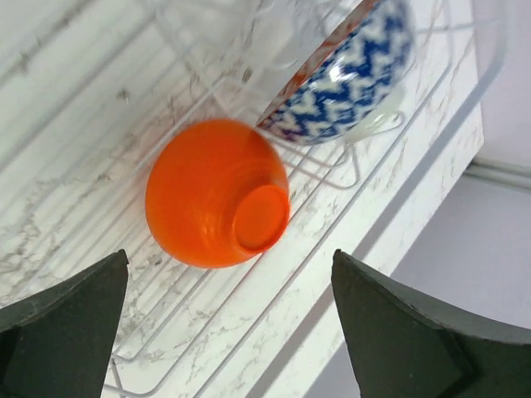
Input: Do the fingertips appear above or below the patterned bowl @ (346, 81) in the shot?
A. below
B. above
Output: A
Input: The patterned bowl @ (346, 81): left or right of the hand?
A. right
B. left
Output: A
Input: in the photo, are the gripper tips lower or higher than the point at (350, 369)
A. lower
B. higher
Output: B
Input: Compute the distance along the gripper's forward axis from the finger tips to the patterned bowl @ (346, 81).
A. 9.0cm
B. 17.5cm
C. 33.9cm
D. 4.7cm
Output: A
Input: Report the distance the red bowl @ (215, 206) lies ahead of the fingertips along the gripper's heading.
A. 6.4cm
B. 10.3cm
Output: A
